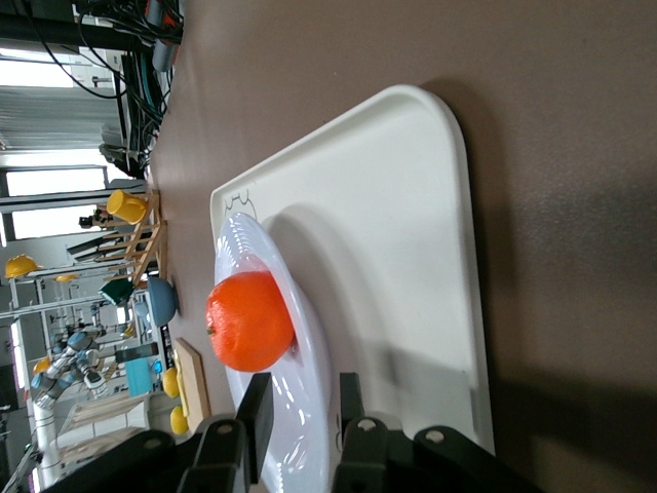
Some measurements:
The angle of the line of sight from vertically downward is 62 deg.
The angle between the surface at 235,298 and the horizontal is 58 deg.
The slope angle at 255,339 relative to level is 72 deg.
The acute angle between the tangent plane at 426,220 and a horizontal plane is 1 deg.
